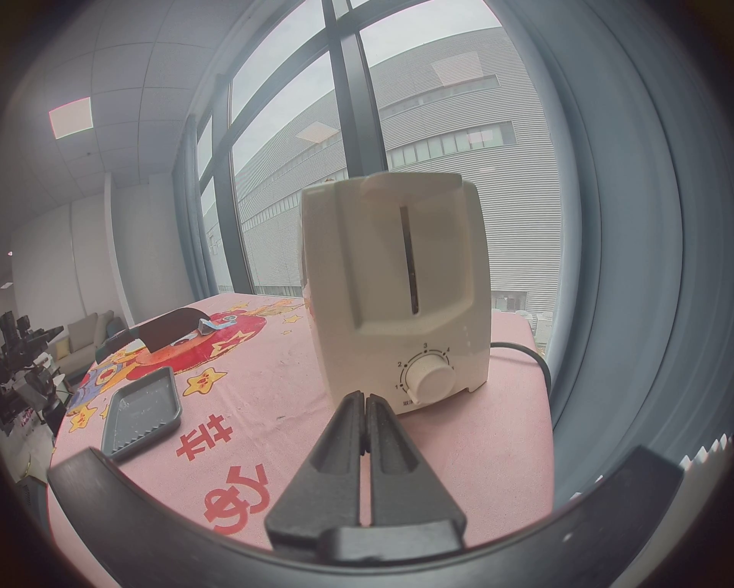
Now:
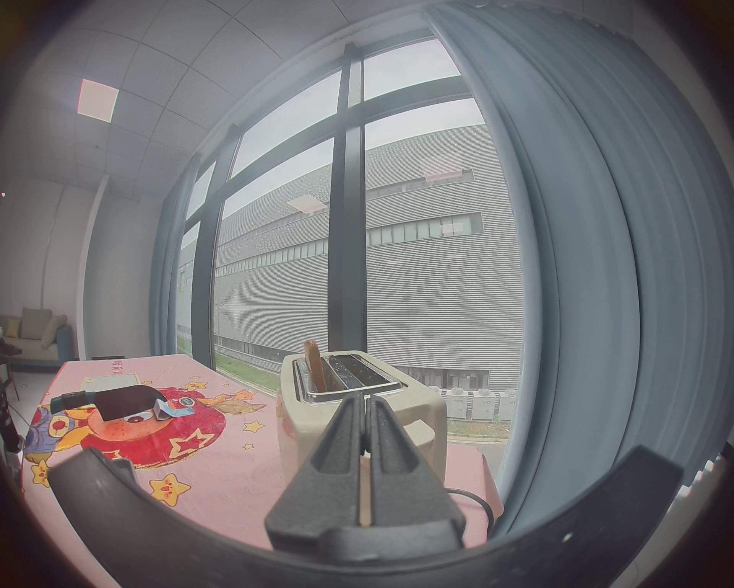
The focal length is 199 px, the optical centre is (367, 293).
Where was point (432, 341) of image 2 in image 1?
hidden
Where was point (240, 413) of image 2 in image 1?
[280, 313]
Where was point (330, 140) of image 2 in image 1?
[326, 56]
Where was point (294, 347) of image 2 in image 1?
hidden
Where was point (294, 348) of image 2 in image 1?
hidden
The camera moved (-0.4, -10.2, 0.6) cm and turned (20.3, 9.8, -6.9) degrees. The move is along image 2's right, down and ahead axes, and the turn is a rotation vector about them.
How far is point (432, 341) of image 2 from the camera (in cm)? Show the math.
Same point in image 1: hidden, so can't triangulate
Depth by eye ≈ 59.7 cm
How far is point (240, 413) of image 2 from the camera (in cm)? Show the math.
Same point in image 1: (280, 313)
Lens distortion: too large to triangulate
Depth by eye ≈ 34.1 cm
